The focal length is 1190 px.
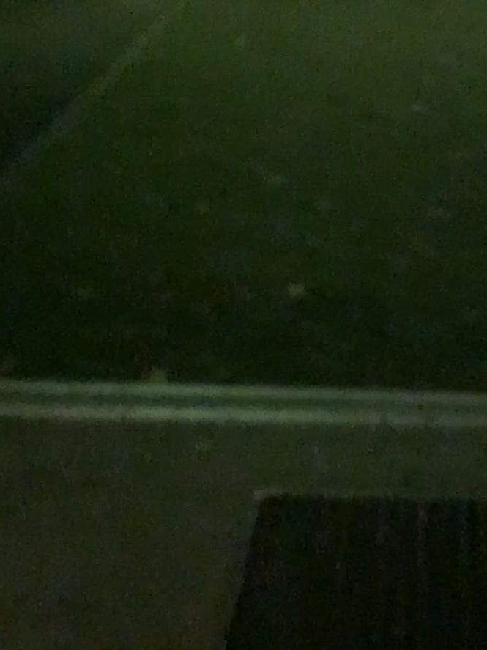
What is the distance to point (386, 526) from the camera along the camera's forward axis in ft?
8.09

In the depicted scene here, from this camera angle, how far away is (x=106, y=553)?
246cm

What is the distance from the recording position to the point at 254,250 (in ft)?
16.2

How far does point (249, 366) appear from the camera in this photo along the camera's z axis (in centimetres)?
401

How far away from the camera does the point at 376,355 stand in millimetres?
4074

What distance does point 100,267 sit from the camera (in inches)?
190

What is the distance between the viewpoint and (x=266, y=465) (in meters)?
2.73

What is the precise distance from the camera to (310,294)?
178 inches
